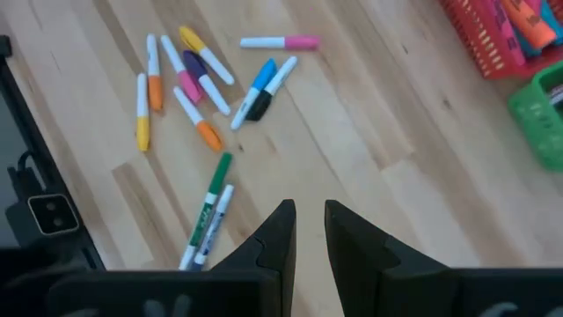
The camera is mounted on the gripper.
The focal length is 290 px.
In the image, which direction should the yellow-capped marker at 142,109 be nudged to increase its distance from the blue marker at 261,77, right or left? left
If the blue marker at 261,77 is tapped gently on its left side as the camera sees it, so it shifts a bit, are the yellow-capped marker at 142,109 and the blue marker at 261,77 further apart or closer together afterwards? further apart
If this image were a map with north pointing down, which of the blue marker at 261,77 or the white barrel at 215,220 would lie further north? the white barrel
